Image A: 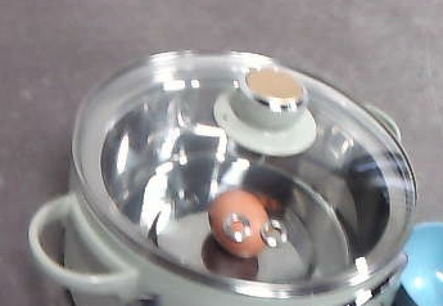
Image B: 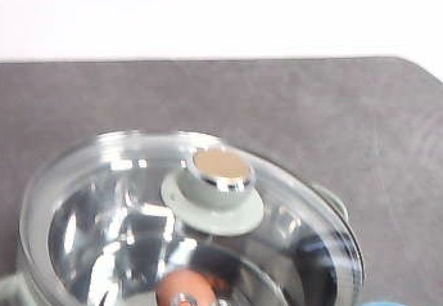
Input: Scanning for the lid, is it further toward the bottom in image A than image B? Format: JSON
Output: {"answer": "no"}
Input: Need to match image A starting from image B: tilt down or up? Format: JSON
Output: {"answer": "down"}
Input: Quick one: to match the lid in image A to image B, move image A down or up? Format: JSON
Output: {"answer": "down"}
